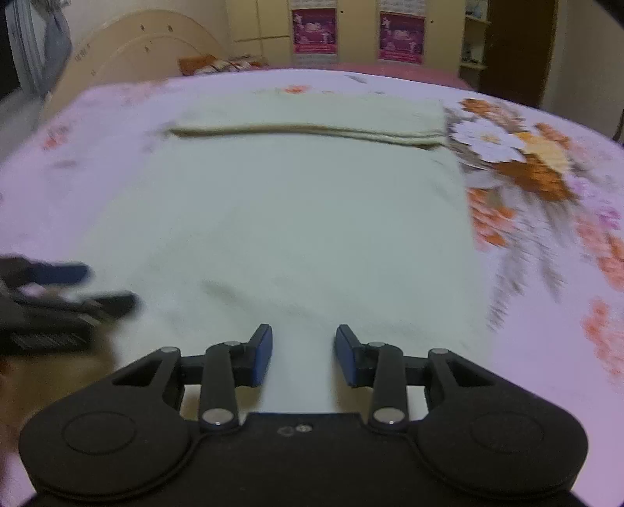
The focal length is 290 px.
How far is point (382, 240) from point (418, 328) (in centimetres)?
7.3

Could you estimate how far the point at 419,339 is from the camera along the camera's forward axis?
0.155 m

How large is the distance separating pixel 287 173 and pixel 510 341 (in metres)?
0.235

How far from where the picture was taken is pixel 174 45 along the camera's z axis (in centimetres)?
139.1

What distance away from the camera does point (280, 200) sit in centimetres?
24.1

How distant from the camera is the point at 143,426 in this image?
47 millimetres

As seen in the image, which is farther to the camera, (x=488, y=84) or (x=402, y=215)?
(x=488, y=84)

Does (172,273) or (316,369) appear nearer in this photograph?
(316,369)

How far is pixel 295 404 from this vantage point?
0.446ft

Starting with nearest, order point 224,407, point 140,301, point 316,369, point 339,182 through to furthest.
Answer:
point 224,407
point 316,369
point 140,301
point 339,182

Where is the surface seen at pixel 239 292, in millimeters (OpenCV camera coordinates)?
(-43, 17, 182)

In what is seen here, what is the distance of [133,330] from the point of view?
164 millimetres

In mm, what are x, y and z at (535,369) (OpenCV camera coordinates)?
(147, 66, 134)

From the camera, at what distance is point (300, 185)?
253 mm

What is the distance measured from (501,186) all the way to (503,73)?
10.522 ft

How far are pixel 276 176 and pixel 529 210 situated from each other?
0.855 ft

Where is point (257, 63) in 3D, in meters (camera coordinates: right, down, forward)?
(-0.438, -1.820, 2.124)

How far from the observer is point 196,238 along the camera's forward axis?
21.6cm

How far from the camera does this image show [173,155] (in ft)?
1.035

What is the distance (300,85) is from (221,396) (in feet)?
1.833

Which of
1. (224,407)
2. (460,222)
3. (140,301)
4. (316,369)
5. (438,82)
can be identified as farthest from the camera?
(438,82)

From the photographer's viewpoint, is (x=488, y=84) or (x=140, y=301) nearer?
(x=140, y=301)

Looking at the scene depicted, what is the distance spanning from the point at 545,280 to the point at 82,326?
323 mm
